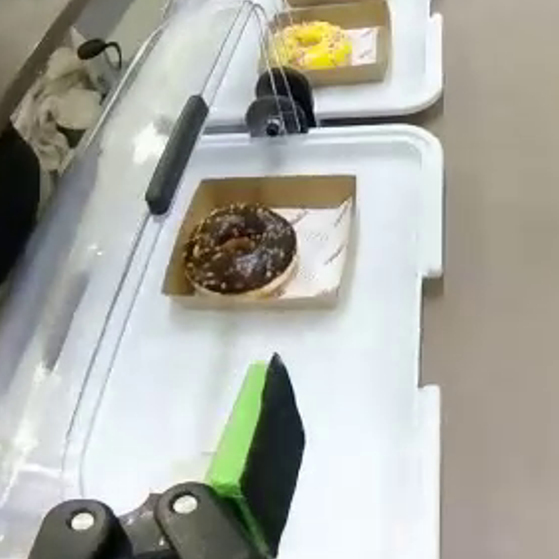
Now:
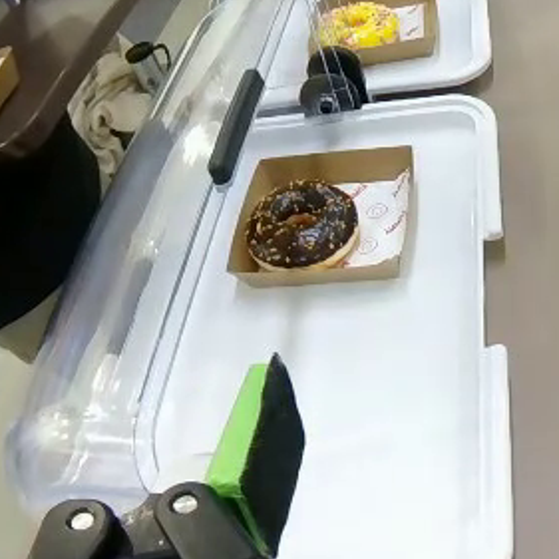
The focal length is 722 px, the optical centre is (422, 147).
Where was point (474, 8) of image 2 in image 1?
[429, 36]
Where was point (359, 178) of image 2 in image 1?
[300, 204]
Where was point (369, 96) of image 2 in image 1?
[316, 120]
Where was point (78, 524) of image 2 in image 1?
on the gripper
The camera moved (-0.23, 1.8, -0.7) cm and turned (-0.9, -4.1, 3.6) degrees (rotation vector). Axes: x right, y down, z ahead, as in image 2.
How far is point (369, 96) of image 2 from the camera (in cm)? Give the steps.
Match in image 1: (316, 120)
Lens distortion: small
With the camera's turn undone = (316, 120) rotated by (0.9, 4.1, -3.6) degrees = (366, 114)
Parallax in y = 114 - 96 = 18 px
Pixels from centre = 114 - 147 = -33 px
Depth = (focal length * move down - pixels from centre * move ahead) / parallax = (722 * 1.8 - (-33) * (-0.7)) / 18 = (1299.6 - 23.1) / 18 = 1276.5 / 18 = 70.9 cm
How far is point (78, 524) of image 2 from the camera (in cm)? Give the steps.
Match in image 1: it moves with the camera, so can't triangulate
Depth ≈ 8.4 cm
